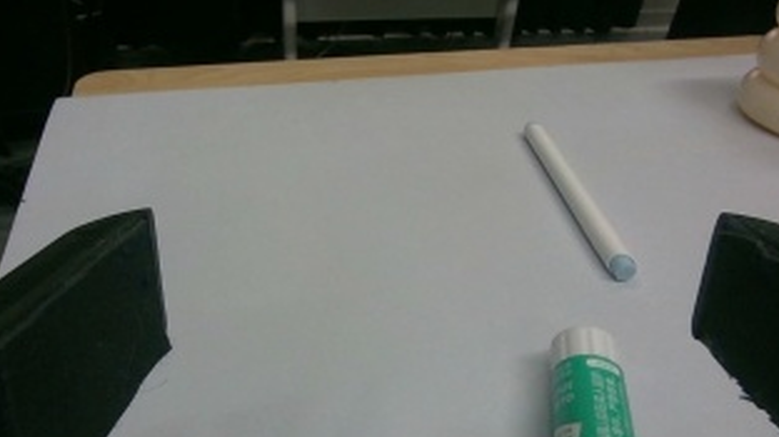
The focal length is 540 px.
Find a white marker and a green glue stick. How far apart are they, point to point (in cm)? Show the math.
White marker: at (578, 198), depth ≈ 29.8 cm
Green glue stick: at (595, 423), depth ≈ 16.8 cm
Offset across the image ≈ 8.5 cm
Depth offset = 29.8 − 16.8 = 13.0 cm
Straight-line distance = √(offset across the image² + depth offset²) = √(8.5² + 13.0²) = 15.5 cm
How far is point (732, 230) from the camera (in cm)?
8.0
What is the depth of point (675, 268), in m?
0.270
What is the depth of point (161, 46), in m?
1.806
